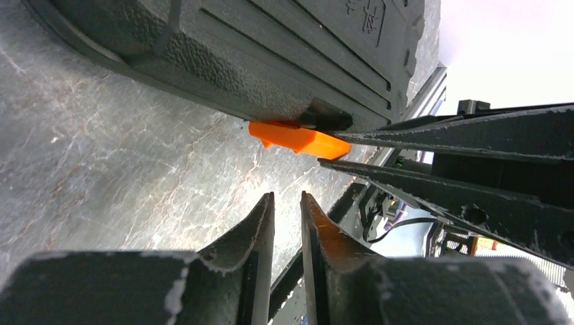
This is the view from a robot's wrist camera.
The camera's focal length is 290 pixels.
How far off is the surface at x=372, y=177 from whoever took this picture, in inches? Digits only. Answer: 6.1
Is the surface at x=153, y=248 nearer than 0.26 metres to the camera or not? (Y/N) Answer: Y
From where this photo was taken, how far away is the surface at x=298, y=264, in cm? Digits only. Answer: 29.6
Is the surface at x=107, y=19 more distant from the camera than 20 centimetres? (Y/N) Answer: N
